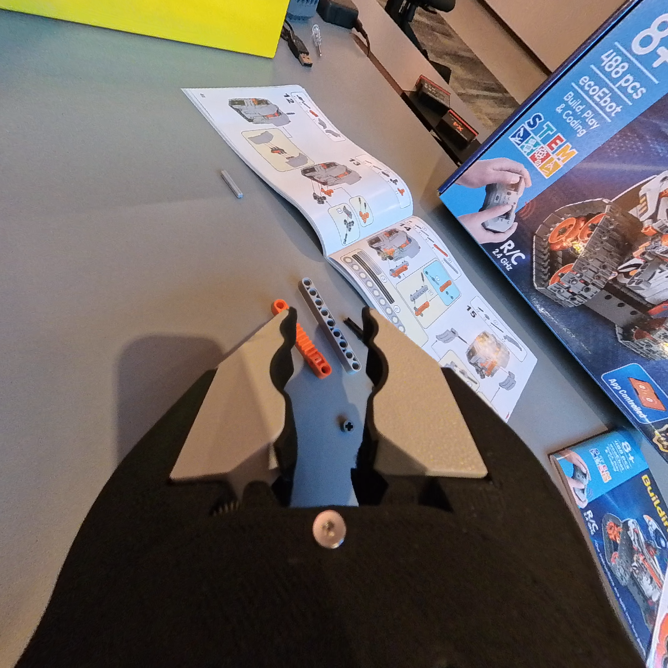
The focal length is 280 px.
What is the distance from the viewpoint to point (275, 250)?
0.651 feet

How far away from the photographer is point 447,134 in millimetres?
400

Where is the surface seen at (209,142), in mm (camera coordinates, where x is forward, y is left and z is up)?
(214, 95, 146)

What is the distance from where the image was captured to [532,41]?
13.832 ft

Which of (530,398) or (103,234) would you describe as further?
(530,398)

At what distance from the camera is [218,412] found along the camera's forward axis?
7.8 centimetres

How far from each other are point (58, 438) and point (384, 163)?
13.38 inches

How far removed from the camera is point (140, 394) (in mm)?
132

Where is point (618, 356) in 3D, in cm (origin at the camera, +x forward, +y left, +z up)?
(23.8, -24.2, -1.9)

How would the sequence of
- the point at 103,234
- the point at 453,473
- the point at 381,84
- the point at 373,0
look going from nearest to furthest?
1. the point at 453,473
2. the point at 103,234
3. the point at 381,84
4. the point at 373,0

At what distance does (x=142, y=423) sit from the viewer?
128 millimetres

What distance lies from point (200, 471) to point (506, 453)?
0.234 feet

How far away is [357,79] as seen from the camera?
1.174 feet

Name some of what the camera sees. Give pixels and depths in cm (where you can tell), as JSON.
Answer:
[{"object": "cable", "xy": [302, 50]}, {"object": "big blue box", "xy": [578, 181], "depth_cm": 22.3}, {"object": "grey holed beam", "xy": [328, 325], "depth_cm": 19.0}, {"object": "orange toothed bar", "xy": [309, 347], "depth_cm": 17.1}, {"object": "small dark bush", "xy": [347, 426], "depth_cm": 16.7}, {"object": "smaller blue booklet", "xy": [614, 506], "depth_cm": 22.1}]

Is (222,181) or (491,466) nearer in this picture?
(491,466)

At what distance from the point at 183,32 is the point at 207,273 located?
239mm

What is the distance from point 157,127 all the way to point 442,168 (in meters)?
0.308

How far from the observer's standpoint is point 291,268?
0.197 meters
